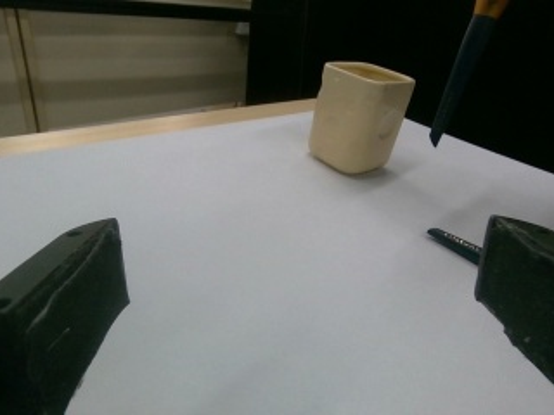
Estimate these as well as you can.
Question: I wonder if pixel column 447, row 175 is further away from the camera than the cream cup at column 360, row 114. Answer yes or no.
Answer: yes

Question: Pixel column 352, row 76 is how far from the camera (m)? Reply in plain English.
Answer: The camera is separated from pixel column 352, row 76 by 0.384 metres.

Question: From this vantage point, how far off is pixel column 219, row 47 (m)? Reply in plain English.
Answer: The camera sees pixel column 219, row 47 at a depth of 1.694 metres.

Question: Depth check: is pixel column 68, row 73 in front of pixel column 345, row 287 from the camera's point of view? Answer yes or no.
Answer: no

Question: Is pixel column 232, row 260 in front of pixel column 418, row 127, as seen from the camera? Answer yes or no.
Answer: yes

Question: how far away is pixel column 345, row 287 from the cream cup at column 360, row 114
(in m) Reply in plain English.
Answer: The segment joining the cream cup at column 360, row 114 and pixel column 345, row 287 has a length of 0.199 metres.

